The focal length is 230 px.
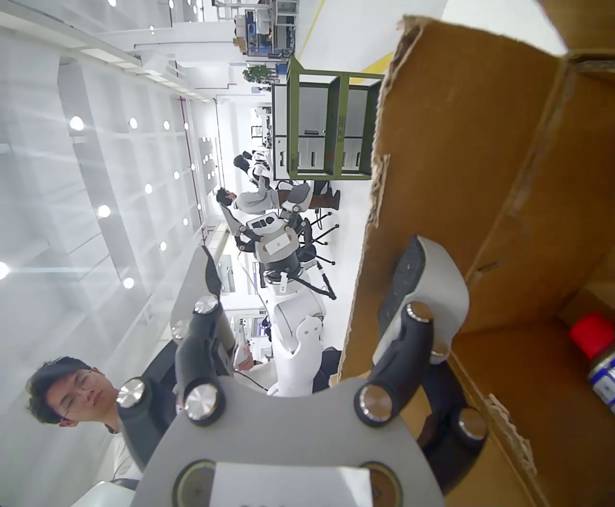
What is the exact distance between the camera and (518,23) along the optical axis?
22.7cm

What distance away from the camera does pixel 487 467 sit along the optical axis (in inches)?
5.38

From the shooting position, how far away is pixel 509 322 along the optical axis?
20.7cm

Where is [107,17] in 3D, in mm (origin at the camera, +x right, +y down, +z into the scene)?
(-3483, -4234, 3798)

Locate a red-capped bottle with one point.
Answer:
(593, 337)

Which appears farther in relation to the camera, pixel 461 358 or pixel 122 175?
pixel 122 175

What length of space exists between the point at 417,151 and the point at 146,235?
254.73 inches

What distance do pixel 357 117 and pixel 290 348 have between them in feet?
5.508

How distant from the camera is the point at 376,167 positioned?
0.349 ft

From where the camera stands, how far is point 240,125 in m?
6.259

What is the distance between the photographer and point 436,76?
0.087m

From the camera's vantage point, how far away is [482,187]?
116 mm

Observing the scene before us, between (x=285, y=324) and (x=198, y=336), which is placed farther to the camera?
(x=285, y=324)

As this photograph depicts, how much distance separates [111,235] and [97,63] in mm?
3425

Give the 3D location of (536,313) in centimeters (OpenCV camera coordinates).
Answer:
(23.7, 6.8, 20.3)

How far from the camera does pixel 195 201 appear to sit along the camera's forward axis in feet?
23.174

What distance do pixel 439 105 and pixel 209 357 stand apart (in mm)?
133

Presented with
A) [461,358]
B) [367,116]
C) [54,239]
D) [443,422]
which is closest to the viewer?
[443,422]
